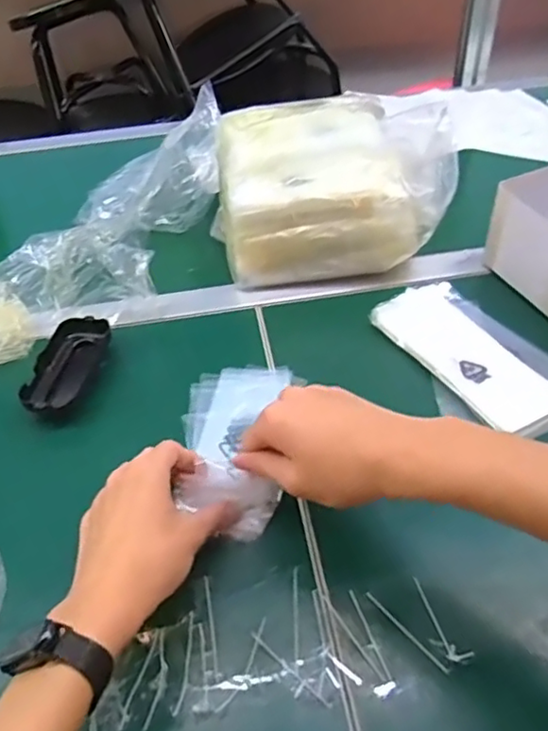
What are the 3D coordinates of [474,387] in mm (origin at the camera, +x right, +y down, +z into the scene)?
(168, 17, 524)

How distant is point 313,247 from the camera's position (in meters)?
0.613

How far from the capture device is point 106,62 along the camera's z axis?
1549mm

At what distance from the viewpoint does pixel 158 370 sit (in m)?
0.609

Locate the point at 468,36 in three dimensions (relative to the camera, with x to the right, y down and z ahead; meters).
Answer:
(0.318, -0.540, 0.973)

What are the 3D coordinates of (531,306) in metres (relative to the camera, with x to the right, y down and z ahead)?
(0.252, -0.059, 0.608)

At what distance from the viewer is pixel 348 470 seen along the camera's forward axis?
365 mm

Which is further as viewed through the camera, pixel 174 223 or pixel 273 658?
pixel 174 223

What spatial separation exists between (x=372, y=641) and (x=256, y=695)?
7.8cm

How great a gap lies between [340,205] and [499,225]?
6.55 inches

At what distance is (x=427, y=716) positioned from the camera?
1.243ft

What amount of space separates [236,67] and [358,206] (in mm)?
1045

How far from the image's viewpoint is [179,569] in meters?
0.389

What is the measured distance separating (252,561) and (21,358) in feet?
1.030

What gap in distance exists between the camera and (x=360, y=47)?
193.4cm

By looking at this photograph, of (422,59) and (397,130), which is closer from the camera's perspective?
(397,130)

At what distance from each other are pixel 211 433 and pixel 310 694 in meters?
0.206

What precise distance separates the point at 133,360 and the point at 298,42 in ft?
4.229

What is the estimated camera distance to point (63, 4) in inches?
53.00

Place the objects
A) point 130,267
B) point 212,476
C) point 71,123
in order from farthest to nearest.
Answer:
point 71,123
point 130,267
point 212,476

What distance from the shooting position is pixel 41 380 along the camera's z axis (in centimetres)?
55.8

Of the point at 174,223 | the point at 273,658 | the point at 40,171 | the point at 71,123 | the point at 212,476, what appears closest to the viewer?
the point at 273,658

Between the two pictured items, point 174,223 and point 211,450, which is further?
point 174,223
